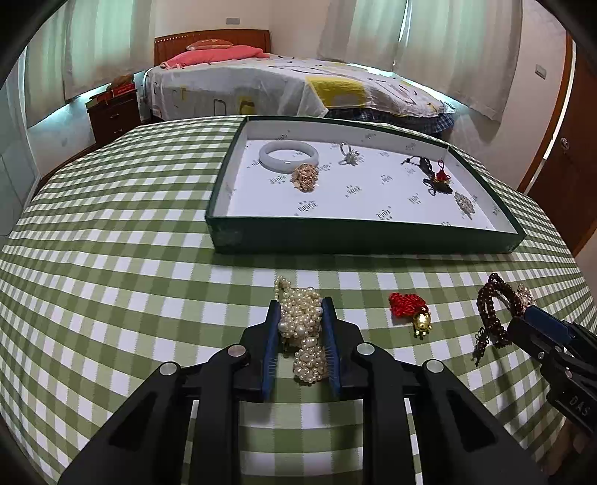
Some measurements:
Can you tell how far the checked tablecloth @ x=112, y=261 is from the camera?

13.8 centimeters

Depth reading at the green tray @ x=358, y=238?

15.4 centimeters

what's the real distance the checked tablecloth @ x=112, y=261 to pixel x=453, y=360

26.6 centimeters

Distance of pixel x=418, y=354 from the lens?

12.0 centimeters

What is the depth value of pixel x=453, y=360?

11.7 centimeters

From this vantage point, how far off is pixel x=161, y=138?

28.9 centimeters

